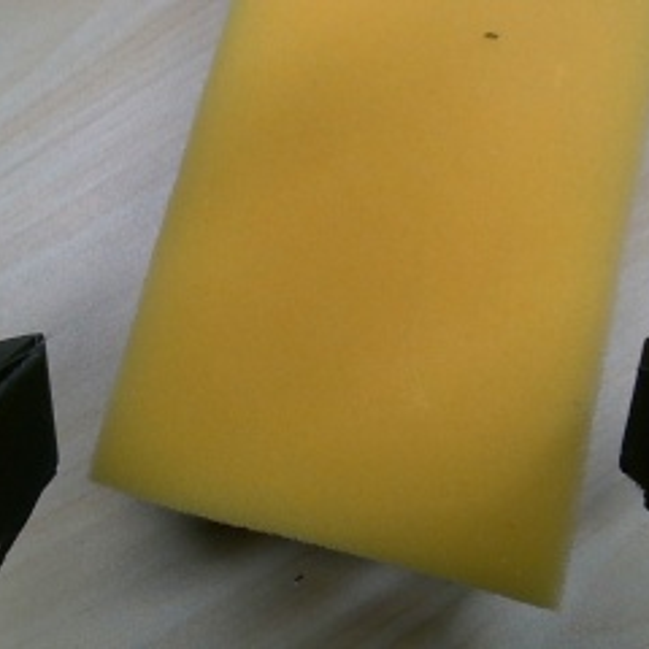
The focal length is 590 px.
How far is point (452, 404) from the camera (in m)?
0.085
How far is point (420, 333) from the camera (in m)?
0.086
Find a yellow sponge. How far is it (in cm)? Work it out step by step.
Position in the image: (350, 409)
Edge pixels: (165, 220), (606, 303)
Apparent span = sqrt((606 - 165)^2 + (303 - 220)^2) = 449 px
True span: about 6.8 cm
Distance from the camera = focal length * true span / apparent span = 590 * 6.8 / 449 = 8.9 cm
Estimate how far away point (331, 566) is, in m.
0.116
